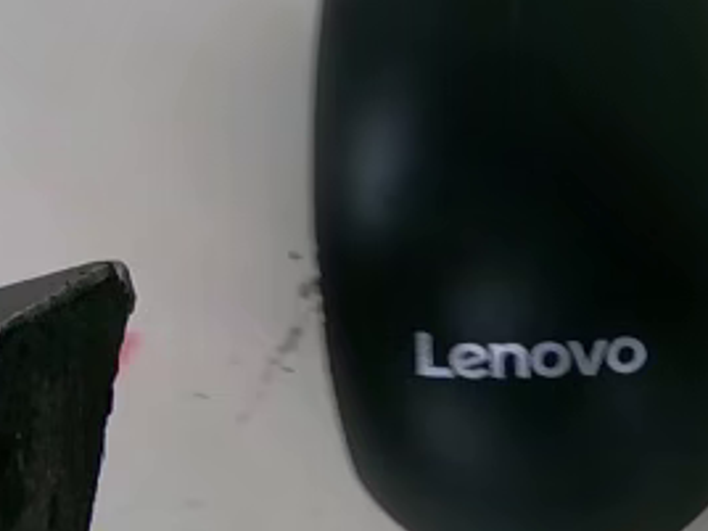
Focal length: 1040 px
<question>how far apart the glossy black shell marked Lenovo near (534, 167) and the spot at (289, 326)
a: 15.9 cm b: 8.5 cm c: 4.6 cm d: 29.6 cm</question>
<answer>c</answer>
<question>Estimate the distance between the camera and the glossy black shell marked Lenovo near (534, 167).
a: 6.9 cm b: 12.5 cm</question>
<answer>b</answer>
<question>Guess how far the spot at (355, 497) is from the lens.
a: 8.3 cm b: 14.5 cm</question>
<answer>b</answer>
<question>Please tell me the depth of the spot at (688, 136) as seen from the camera.
a: 22.3 cm b: 12.7 cm</question>
<answer>b</answer>
